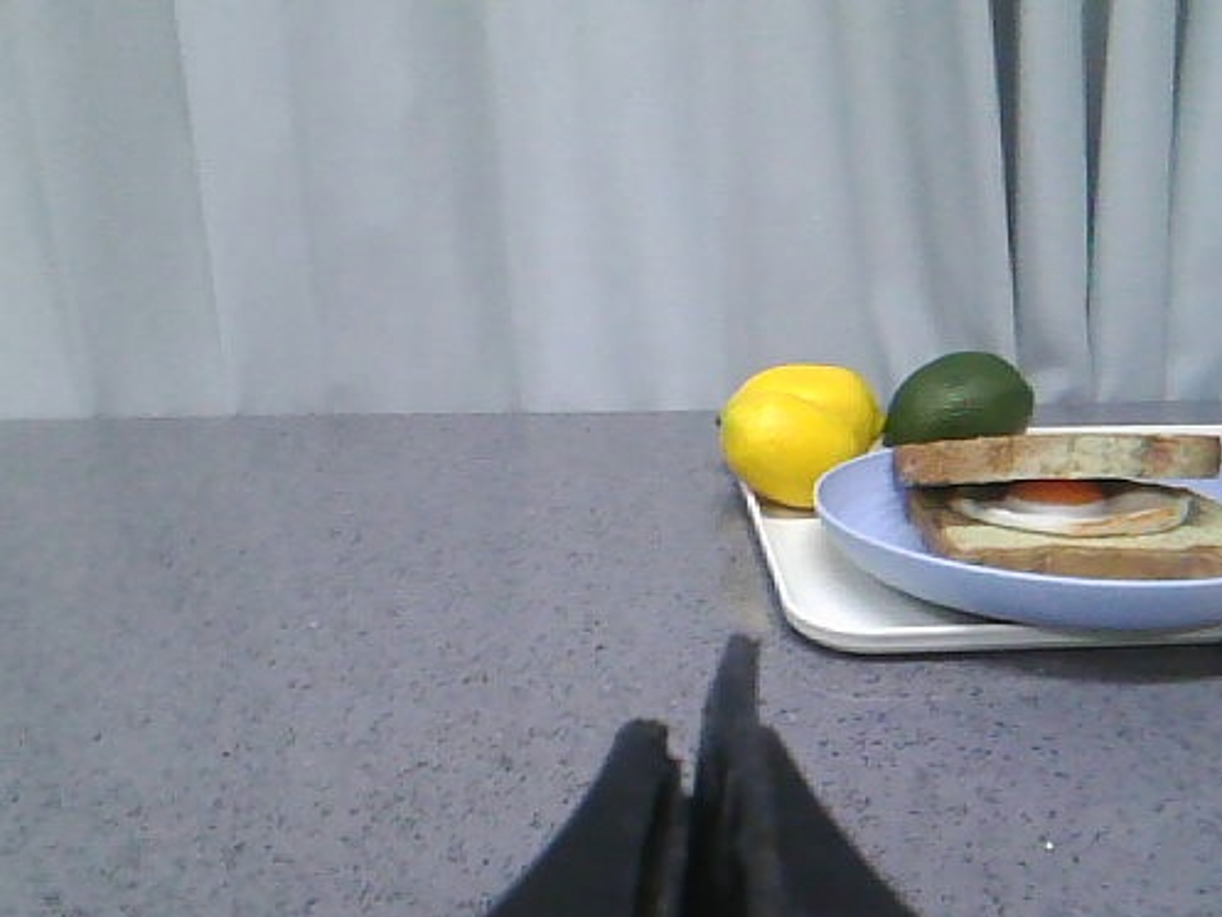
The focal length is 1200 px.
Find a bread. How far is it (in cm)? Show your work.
Position in the image: (1065, 453)
Edge pixels: (893, 461), (1220, 452)
Apparent span = sqrt((1220 - 893)^2 + (461 - 452)^2) = 327 px
True span: about 13.7 cm
Depth = focal length * true span / apparent span = 1200 * 13.7 / 327 = 50.3 cm
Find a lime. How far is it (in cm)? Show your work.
Position in the image: (962, 394)
Edge pixels: (890, 401), (1032, 389)
Apparent span = sqrt((1032 - 890)^2 + (401 - 389)^2) = 143 px
True span: about 7.8 cm
Depth = focal length * true span / apparent span = 1200 * 7.8 / 143 = 65.5 cm
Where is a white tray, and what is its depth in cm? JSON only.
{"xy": [837, 603], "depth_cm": 52.5}
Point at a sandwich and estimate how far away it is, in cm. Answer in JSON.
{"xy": [1065, 502], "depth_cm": 52.0}
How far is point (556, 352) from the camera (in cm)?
79.4
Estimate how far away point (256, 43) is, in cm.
69.9
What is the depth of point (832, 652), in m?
0.49
